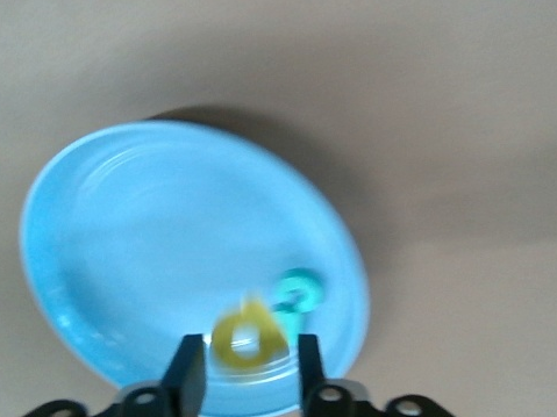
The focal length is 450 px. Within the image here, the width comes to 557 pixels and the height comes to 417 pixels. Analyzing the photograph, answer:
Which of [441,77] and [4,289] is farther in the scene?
[4,289]

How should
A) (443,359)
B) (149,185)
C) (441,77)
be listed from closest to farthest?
(441,77) → (149,185) → (443,359)

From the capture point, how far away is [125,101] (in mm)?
230

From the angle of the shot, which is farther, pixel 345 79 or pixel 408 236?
pixel 408 236

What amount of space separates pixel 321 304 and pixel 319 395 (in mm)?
138

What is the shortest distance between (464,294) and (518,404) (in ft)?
0.287

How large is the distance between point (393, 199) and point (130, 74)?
0.146m

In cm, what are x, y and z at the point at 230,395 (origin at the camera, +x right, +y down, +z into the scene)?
(-3.1, 12.0, 29.3)

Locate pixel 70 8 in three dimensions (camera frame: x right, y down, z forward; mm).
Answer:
(-101, -97, 213)

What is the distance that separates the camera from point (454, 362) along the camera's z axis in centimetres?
26.6

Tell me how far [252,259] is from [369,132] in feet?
0.314

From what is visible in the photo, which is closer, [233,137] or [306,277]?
[233,137]

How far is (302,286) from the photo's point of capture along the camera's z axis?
248mm

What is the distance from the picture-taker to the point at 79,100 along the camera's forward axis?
235 millimetres

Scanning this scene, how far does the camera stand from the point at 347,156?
0.221 meters

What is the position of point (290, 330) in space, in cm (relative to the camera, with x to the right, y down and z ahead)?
(0.7, 7.0, 26.4)

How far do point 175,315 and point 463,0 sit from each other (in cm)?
23.2

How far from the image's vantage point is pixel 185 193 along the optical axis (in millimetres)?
243

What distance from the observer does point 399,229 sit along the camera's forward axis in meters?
0.234

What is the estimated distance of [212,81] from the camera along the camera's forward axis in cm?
21.7

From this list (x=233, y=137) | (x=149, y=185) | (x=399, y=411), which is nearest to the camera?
(x=399, y=411)

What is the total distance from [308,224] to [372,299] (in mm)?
61

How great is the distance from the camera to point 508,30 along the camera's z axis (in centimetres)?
18.2
